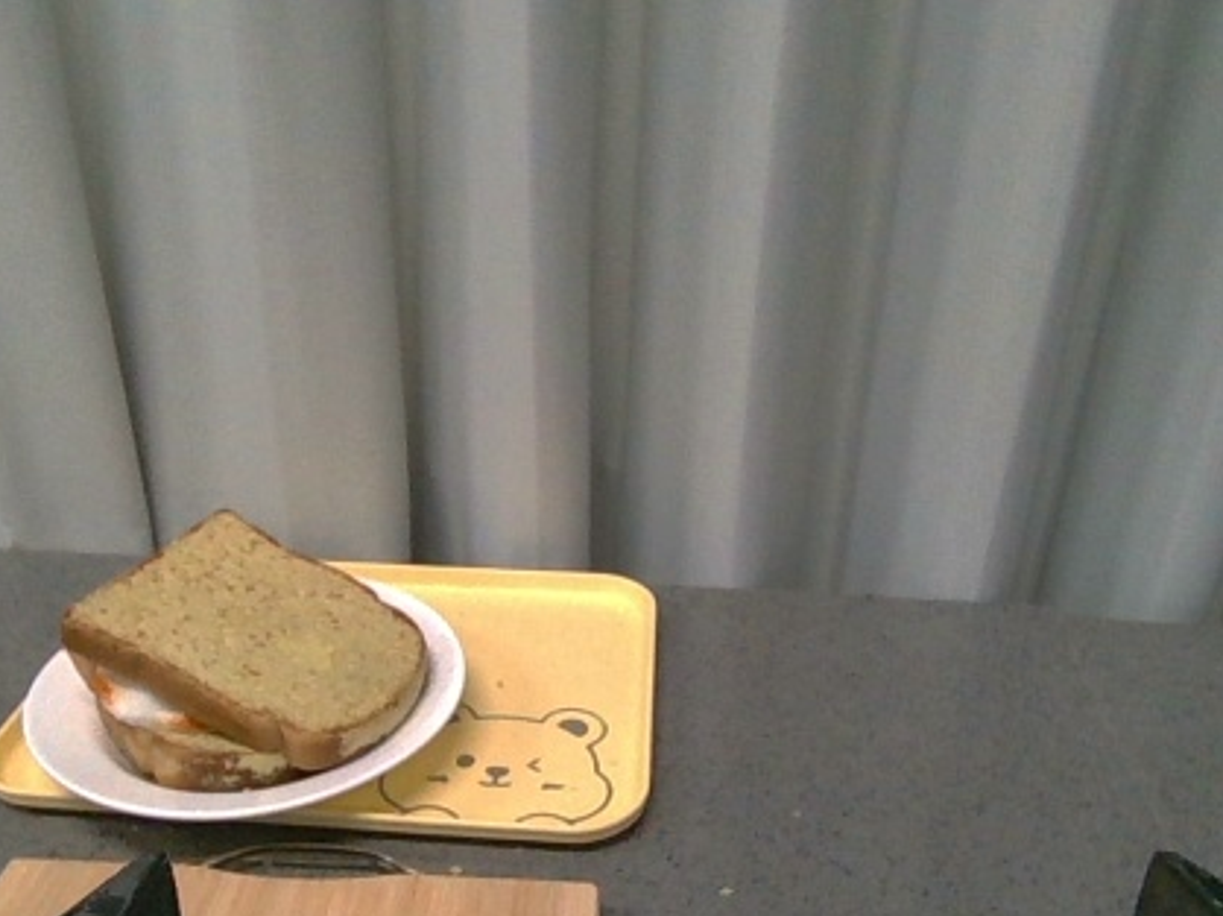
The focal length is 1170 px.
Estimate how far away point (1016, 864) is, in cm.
49.4
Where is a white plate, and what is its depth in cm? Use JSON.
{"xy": [71, 744], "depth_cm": 52.9}
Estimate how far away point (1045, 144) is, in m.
0.57
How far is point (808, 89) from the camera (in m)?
0.58
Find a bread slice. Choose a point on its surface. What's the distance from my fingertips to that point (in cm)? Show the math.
Where the fingertips would meet: pixel (628, 882), depth ~ 10.0 cm
Bread slice: pixel (247, 633), depth ~ 52.2 cm
Forward = object depth - fingertip depth = 52.2 - 10.0 = 42.2 cm
Right of the fingertips ~ -13.8 cm
Down from the fingertips ~ -1.7 cm
Distance = sqrt(forward**2 + right**2 + down**2) = sqrt(42.2**2 + (-13.8)**2 + (-1.7)**2) = 44.4 cm
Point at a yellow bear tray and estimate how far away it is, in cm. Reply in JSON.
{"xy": [545, 750], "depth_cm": 56.2}
